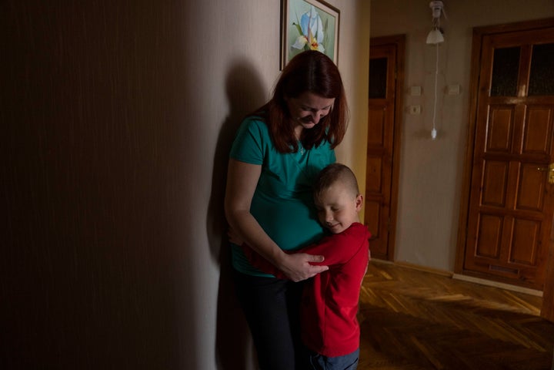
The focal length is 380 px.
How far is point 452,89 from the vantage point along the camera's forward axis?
297cm

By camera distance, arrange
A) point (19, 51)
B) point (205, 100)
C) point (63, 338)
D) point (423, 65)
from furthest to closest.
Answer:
point (423, 65)
point (205, 100)
point (63, 338)
point (19, 51)

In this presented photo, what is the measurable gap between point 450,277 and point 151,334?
282 cm

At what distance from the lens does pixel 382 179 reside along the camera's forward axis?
134 inches

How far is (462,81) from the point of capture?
9.62 feet

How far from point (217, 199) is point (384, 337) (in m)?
1.56

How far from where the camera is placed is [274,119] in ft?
3.51

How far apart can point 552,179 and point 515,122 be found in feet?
1.55

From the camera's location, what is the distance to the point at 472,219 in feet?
10.0

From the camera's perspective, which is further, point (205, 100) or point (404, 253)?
point (404, 253)

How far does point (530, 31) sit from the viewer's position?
265 cm

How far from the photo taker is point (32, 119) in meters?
0.68

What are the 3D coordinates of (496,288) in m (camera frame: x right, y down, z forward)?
(1.71, 0.81, 2.97)

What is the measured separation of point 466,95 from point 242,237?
257cm

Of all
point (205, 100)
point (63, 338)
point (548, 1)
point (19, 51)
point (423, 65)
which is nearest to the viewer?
point (19, 51)

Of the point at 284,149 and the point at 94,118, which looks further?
the point at 284,149

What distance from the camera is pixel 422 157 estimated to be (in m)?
3.19

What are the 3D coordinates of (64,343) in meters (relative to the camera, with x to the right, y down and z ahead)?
(-0.44, 0.33, 0.79)

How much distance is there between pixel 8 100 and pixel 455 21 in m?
3.10

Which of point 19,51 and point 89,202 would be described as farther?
point 89,202

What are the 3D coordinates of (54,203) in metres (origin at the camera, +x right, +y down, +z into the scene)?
(-0.43, 0.03, 0.73)

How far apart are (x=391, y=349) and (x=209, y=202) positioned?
4.96 ft

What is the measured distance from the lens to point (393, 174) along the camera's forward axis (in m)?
3.33
